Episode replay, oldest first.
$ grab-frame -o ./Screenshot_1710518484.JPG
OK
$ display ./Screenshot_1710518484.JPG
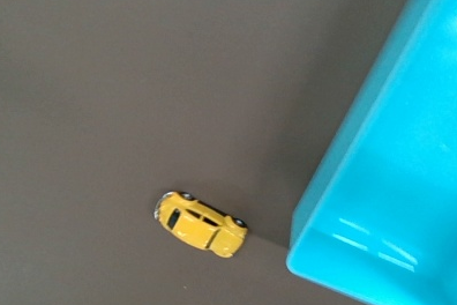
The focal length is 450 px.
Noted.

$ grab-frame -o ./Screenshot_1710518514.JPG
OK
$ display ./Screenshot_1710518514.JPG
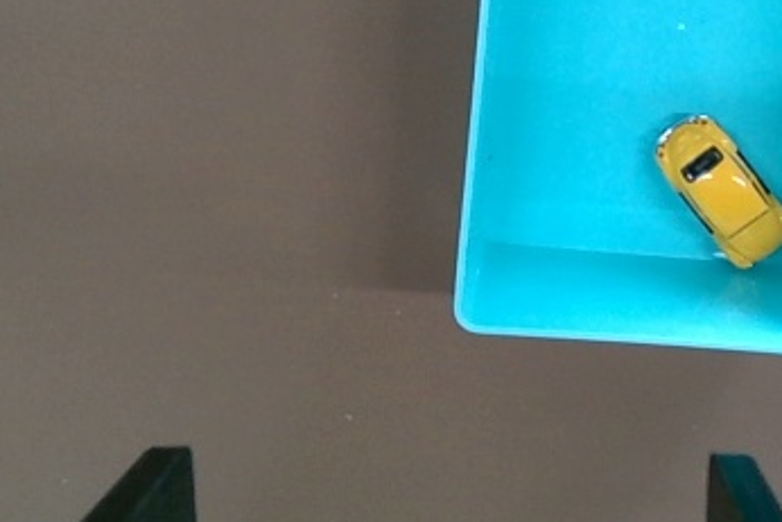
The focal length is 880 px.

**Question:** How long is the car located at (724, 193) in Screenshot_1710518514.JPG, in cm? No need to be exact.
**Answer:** approximately 10 cm

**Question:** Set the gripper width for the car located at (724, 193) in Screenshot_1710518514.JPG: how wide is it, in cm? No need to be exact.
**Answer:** approximately 4 cm

